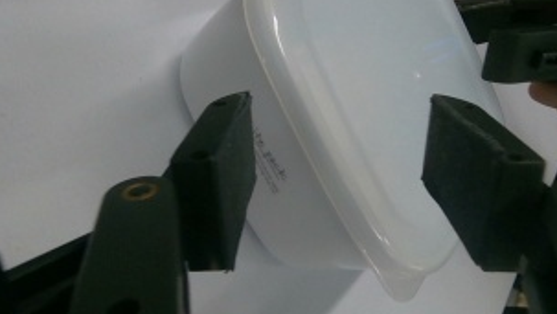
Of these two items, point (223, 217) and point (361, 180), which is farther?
point (361, 180)

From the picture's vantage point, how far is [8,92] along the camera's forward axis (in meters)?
0.122

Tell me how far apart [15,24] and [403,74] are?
0.125 m

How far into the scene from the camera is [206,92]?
0.137 meters

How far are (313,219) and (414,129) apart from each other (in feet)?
0.149

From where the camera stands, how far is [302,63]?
106mm

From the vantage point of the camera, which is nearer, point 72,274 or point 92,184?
point 72,274

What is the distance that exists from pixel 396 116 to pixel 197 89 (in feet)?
0.227

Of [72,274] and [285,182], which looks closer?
[72,274]

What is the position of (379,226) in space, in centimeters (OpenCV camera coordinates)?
(2.8, 1.9, 11.0)

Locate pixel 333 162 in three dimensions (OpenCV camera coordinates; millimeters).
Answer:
(15, 1, 107)

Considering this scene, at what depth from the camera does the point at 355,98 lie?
0.116 meters

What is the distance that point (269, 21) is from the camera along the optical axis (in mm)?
103

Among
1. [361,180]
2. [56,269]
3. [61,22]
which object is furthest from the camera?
[61,22]

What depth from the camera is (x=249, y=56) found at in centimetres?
11.3

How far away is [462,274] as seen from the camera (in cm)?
25.2

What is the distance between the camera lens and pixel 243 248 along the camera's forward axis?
0.515 ft

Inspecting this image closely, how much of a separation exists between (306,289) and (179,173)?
112 mm

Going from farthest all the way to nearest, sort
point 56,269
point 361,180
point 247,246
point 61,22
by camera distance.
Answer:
point 247,246
point 61,22
point 361,180
point 56,269

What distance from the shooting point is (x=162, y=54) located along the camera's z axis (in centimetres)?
15.5

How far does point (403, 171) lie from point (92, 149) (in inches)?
3.88

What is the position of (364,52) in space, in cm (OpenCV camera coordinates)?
(2.8, -3.4, 12.5)

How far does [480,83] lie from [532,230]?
0.408 feet
